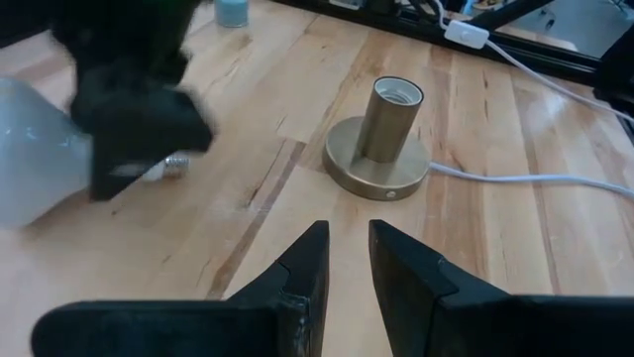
The socket at (381, 139) — depth?
Options: 0.26 metres | 1.03 metres | 0.52 metres | 2.04 metres
=> 0.26 metres
distance from camera to the spot at pixel (412, 162)?
Options: 0.29 metres | 0.18 metres
=> 0.29 metres
in the picture how much farther away the spot at pixel (467, 229) is than the bulb at (36, 163)
Options: 0.15 metres | 0.29 metres | 0.08 metres
=> 0.08 metres
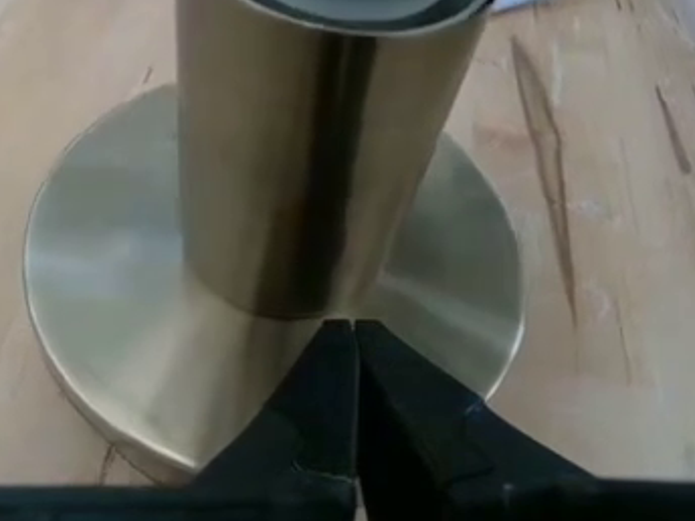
The spot at pixel (388, 348) — depth?
Options: 0.05 metres | 0.09 metres
=> 0.09 metres
distance from camera to the spot at pixel (635, 509)? Measure in metres. No need to be exact.
=> 0.04 metres
in the picture how much farther away the spot at pixel (211, 334) is than the spot at pixel (265, 419)
Options: 0.03 metres | 0.02 metres | 0.09 metres | 0.05 metres
=> 0.05 metres
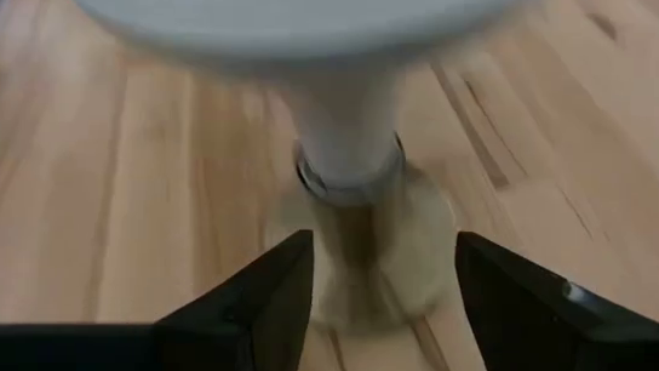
The spot at pixel (347, 297) — depth?
Options: 0.19 metres | 0.33 metres
=> 0.19 metres
distance from camera to the spot at pixel (172, 264)?
Options: 0.11 metres | 0.22 metres
=> 0.22 metres
in the picture how much farther away the spot at pixel (19, 68) is than the spot at pixel (29, 318)
Options: 0.24 metres | 0.12 metres
=> 0.12 metres
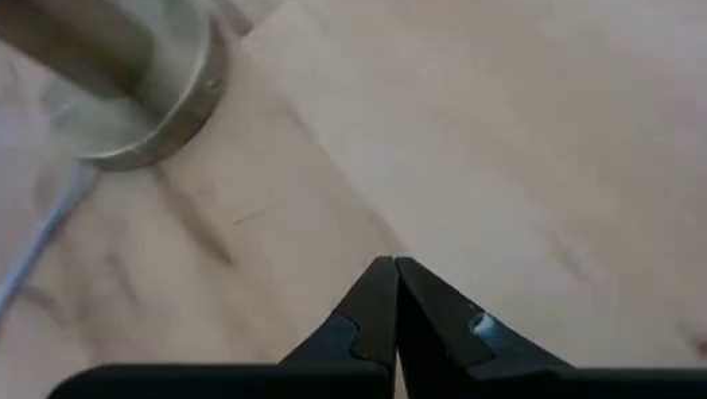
The socket at (123, 72) — depth?
Options: 0.19 metres | 0.35 metres
=> 0.19 metres
distance from camera to the spot at pixel (544, 81)?
Options: 0.16 metres | 0.30 metres | 0.08 metres | 0.58 metres
=> 0.16 metres
in the picture how much farther away the spot at pixel (217, 201) is than the spot at pixel (640, 147)
Options: 0.01 metres | 0.03 metres | 0.02 metres | 0.04 metres
=> 0.04 metres
